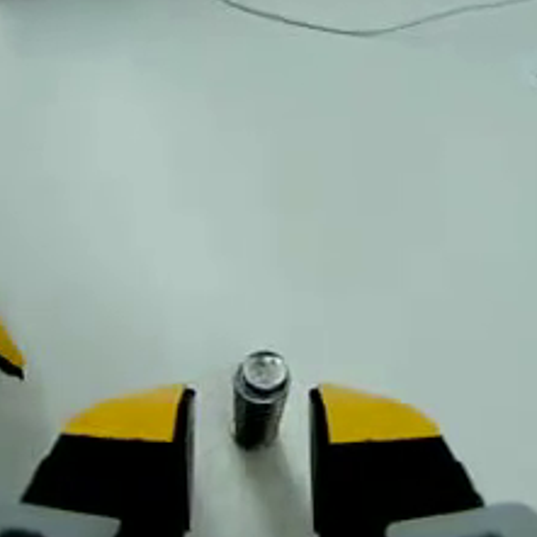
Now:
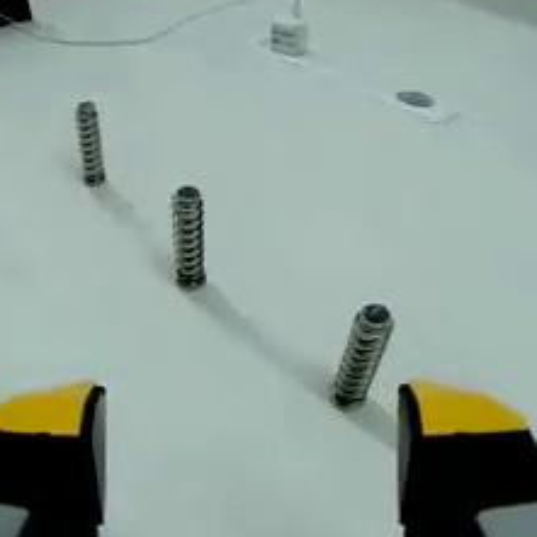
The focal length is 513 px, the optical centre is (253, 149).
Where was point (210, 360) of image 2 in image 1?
out of view
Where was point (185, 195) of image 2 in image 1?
out of view
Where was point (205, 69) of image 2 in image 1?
[468, 124]
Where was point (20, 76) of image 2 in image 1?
[163, 72]
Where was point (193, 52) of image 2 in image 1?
[446, 75]
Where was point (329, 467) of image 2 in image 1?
out of view
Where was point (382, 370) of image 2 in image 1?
out of view
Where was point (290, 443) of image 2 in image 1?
out of view
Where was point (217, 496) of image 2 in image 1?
out of view
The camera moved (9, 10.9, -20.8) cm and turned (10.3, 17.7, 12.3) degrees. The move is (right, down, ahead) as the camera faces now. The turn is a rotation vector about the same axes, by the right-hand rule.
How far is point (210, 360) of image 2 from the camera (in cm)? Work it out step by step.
Same point in image 1: out of view, so can't triangulate
Depth by eye ~ 22.3 cm
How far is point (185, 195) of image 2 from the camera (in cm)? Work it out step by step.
Same point in image 1: out of view, so can't triangulate
Depth by eye ~ 24.4 cm
